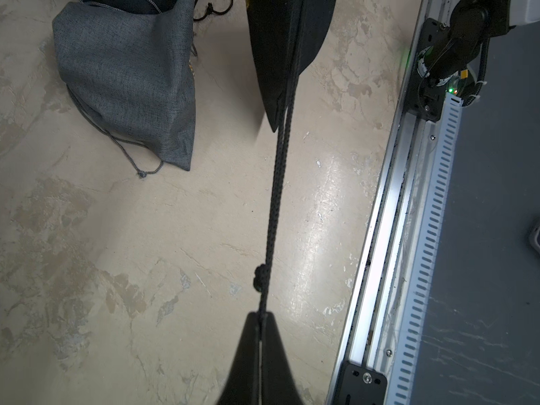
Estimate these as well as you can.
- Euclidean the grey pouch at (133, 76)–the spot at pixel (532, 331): 72 cm
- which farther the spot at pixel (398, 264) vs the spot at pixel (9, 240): the spot at pixel (398, 264)
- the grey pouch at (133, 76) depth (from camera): 26 cm
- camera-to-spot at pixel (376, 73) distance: 42 cm
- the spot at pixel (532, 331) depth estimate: 41 cm
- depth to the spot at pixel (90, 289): 29 cm
